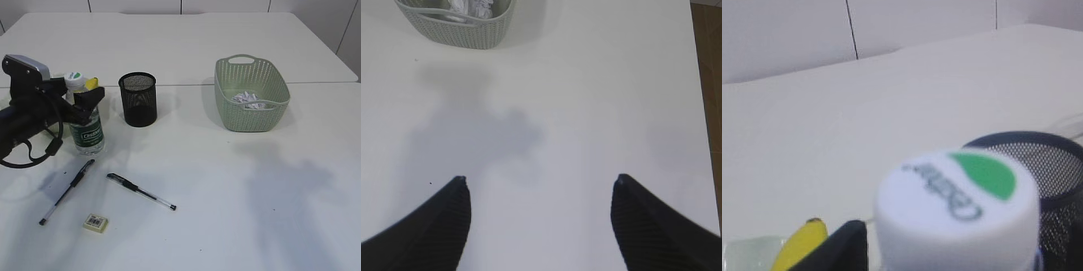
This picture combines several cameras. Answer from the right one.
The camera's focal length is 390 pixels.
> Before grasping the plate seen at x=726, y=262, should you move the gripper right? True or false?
False.
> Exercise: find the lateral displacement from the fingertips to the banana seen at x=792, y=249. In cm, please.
9.7 centimeters left.
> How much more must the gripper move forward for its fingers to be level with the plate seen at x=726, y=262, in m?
About 0.109 meters.
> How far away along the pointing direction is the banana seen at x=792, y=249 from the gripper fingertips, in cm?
About 8.6 centimeters.
